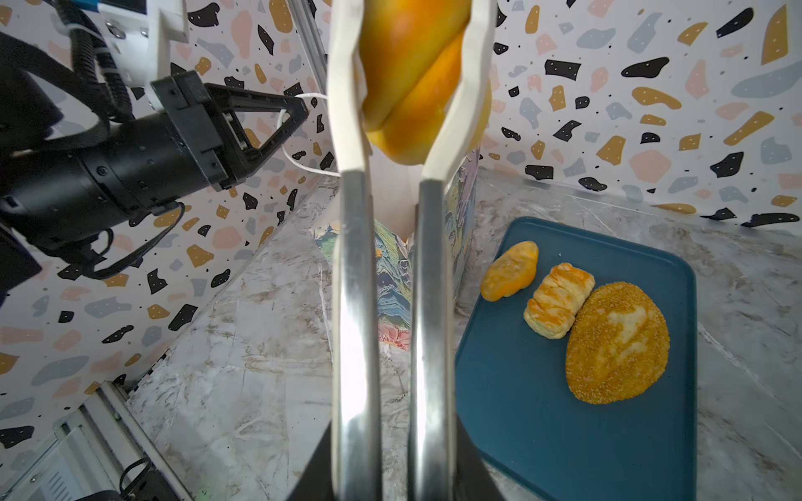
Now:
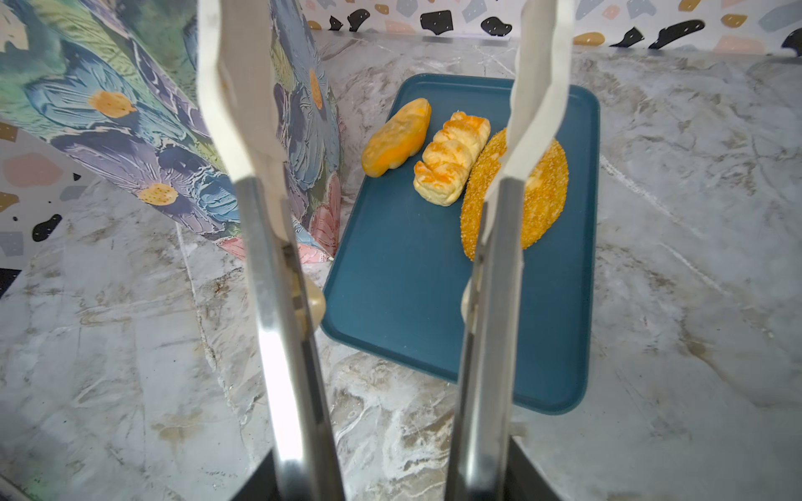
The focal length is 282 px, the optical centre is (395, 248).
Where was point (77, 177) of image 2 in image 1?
[247, 243]
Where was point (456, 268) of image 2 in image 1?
[561, 399]
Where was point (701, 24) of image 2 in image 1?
[795, 217]
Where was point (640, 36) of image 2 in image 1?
[733, 215]
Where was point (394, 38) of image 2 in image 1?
[501, 178]
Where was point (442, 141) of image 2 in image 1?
[552, 286]
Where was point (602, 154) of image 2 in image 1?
[699, 321]
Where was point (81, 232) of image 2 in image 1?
[251, 291]
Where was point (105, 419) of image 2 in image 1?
[258, 455]
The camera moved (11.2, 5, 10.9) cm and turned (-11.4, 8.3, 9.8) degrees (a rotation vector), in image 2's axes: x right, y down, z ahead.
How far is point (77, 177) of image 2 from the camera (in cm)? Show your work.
Same point in image 1: (247, 243)
Lens distortion: small
With the camera's turn undone = (247, 243) rotated by (11.4, -8.3, -9.8) degrees = (184, 215)
Disparity in x = 184 - 77 = 107 px
Pixels from centre = 184 - 395 = -211 px
Depth = (focal length * move right - pixels from centre * move ahead) / disparity = (282 * 11.2 - (-211) * 10.9) / 107 = (3158.4 - (-2299.9)) / 107 = 5458.3 / 107 = 51.0 cm
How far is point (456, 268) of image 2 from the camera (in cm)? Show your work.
Same point in image 1: (561, 399)
Lens distortion: small, but non-square pixels can throw off triangulation
Depth by eye ≈ 31.3 cm
